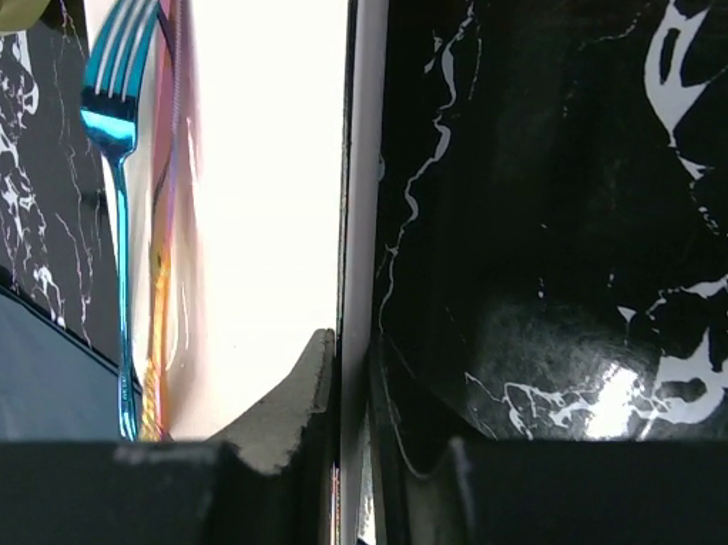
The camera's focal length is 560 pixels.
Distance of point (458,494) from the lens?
That's 1.5 inches.
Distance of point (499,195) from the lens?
That's 6.0 inches.
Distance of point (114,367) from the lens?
That's 12.4 inches.
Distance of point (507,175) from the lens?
That's 5.9 inches.
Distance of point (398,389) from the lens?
That's 4.0 inches.
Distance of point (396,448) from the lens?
That's 3.0 inches.
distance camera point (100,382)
Looks like 12.9 inches.
